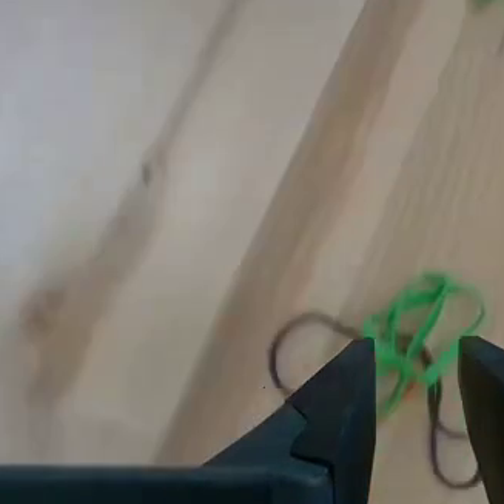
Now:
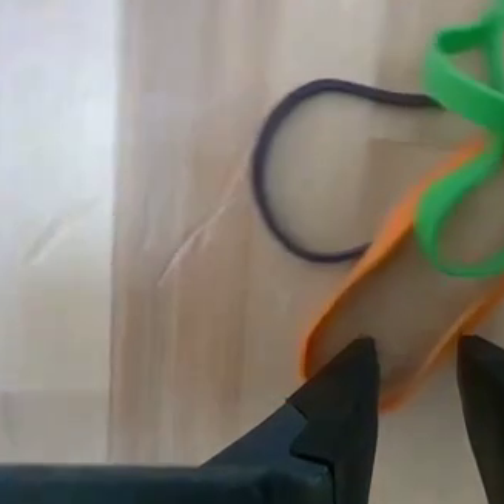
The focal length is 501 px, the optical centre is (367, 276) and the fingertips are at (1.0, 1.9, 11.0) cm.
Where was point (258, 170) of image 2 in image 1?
[273, 352]
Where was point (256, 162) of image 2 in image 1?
[273, 348]
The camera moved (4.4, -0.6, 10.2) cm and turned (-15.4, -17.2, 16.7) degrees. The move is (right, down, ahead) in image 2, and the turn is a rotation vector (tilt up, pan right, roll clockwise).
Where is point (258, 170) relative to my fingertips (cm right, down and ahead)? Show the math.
Match in image 1: (273, 352)
Lens distortion: small
Without the rotation = (273, 352) rotated by (15.4, 17.2, -16.7) degrees = (429, 219)
Parallax in x = 429 - 258 = 171 px
Pixels from centre = 429 - 367 = 62 px
Depth = (focal length * move right - pixels from centre * move ahead) / parallax = (501 * 4.4 - 62 * 10.2) / 171 = (2204.4 - 632.4) / 171 = 1572 / 171 = 9.2 cm
Right of the camera = (x - centre x) * depth / focal length = (258 - 367) * 9.2 / 501 = -2.0 cm
Down from the camera = (y - centre y) * depth / focal length = (170 - 276) * 9.2 / 501 = -1.9 cm
From the fingertips = (right, down, depth) - fingertips = (-2.0, -1.9, 9.2) - (1.0, 1.9, 11.0) = (-3.0, -3.8, -1.8) cm
Would closing now pinch that exact spot? no
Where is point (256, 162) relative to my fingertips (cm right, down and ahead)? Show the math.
Match in image 1: (273, 348)
Lens distortion: small
Without the rotation = (273, 348) rotated by (15.4, 17.2, -16.7) degrees = (428, 215)
Parallax in x = 428 - 256 = 172 px
Pixels from centre = 428 - 367 = 61 px
Depth = (focal length * move right - pixels from centre * move ahead) / parallax = (501 * 4.4 - 61 * 10.2) / 172 = (2204.4 - 622.2) / 172 = 1582.2 / 172 = 9.2 cm
Right of the camera = (x - centre x) * depth / focal length = (256 - 367) * 9.2 / 501 = -2.0 cm
Down from the camera = (y - centre y) * depth / focal length = (162 - 276) * 9.2 / 501 = -2.1 cm
From the fingertips = (right, down, depth) - fingertips = (-2.0, -2.1, 9.2) - (1.0, 1.9, 11.0) = (-3.0, -4.0, -1.8) cm
Would closing now pinch that exact spot? no
